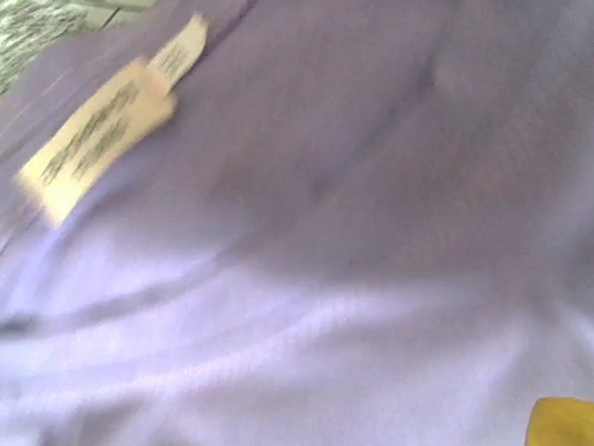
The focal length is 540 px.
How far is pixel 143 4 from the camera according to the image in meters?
0.16

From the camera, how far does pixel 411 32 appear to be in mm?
140

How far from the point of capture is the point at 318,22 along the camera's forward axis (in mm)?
141

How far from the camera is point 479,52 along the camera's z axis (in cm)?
13.9

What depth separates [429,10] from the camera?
0.14 m

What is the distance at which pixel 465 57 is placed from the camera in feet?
0.46

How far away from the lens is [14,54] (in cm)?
16.8

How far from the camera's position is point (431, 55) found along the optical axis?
0.460ft
